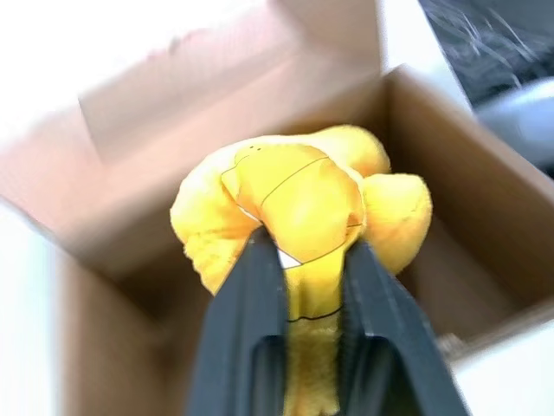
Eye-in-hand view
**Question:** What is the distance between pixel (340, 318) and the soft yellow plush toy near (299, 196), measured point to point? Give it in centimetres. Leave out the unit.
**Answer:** 3

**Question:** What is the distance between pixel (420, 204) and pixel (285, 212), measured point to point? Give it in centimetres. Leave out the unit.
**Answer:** 5

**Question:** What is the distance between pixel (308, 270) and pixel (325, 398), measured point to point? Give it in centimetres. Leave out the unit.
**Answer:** 3

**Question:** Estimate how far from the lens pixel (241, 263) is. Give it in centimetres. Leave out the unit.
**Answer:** 7

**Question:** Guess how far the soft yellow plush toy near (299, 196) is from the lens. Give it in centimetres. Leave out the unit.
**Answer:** 7

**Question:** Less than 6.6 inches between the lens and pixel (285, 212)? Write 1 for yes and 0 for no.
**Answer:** 1

